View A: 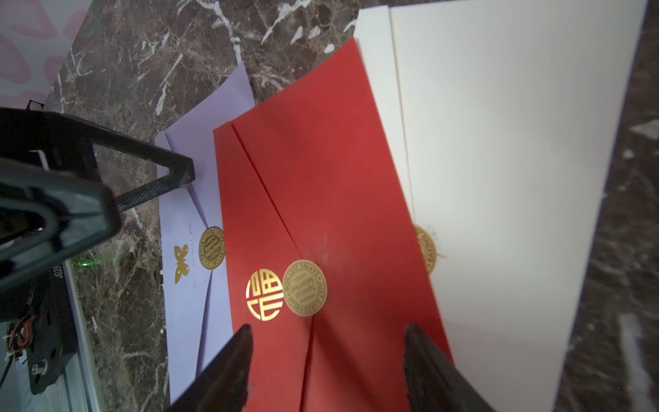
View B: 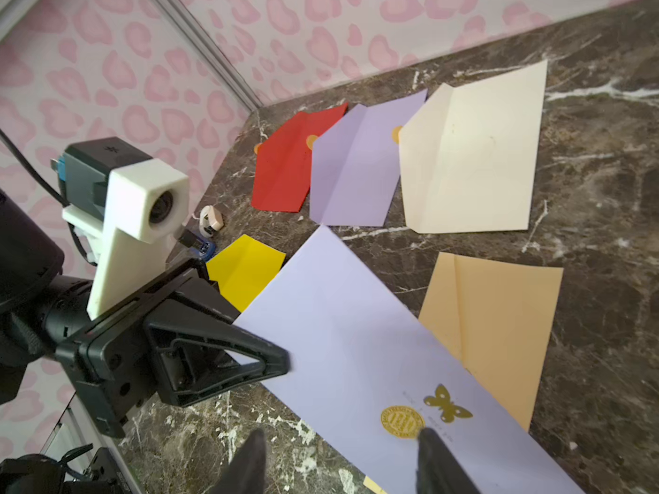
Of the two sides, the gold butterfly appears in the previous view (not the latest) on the left.
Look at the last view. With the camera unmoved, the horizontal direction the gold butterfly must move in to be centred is left.
